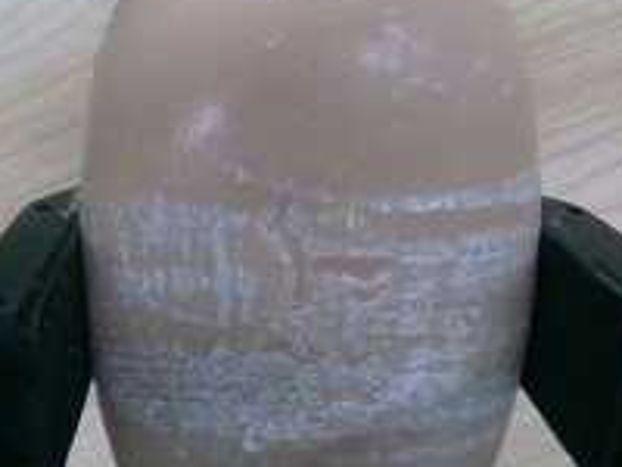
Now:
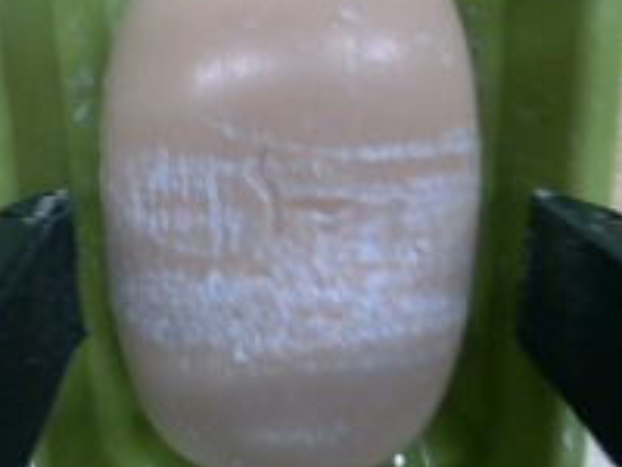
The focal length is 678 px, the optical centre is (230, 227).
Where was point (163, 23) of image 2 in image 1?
moved
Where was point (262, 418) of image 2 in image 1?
moved
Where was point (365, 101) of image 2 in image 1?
moved
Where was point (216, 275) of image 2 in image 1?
moved
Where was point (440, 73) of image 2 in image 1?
moved
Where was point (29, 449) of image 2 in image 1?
on the gripper
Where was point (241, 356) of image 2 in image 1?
moved
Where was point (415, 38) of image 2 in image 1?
moved
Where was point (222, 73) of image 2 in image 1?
moved
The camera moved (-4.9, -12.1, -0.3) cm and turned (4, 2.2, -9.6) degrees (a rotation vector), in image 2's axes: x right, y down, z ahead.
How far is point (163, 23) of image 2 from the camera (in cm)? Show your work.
Match in image 1: it moved, so can't triangulate
Depth ~ 7.2 cm
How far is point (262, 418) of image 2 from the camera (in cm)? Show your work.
Match in image 1: it moved, so can't triangulate
Depth ~ 7.8 cm
